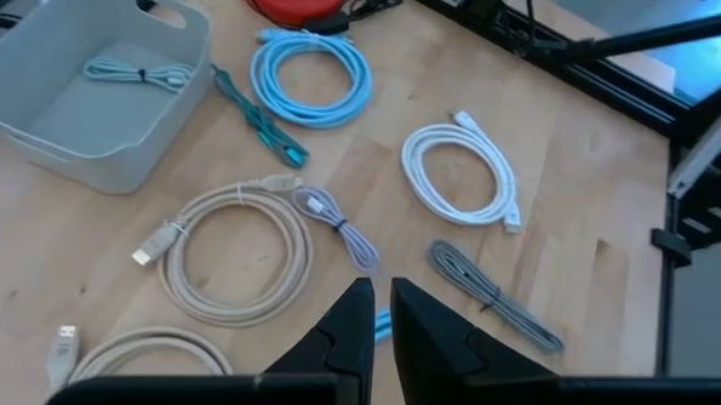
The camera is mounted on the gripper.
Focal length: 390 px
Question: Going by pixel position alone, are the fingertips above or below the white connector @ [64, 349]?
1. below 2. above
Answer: 2

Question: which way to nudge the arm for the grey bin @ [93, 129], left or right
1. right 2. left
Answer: 2

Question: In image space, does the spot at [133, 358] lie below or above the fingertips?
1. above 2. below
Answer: 2

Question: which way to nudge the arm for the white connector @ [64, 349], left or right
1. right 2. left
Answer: 2

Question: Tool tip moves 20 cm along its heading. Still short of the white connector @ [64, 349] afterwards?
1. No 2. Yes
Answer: 1

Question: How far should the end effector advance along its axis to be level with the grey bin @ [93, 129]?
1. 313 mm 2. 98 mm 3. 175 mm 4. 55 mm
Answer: 1

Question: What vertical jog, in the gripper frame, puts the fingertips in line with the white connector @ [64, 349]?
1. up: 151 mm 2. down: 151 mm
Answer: 2

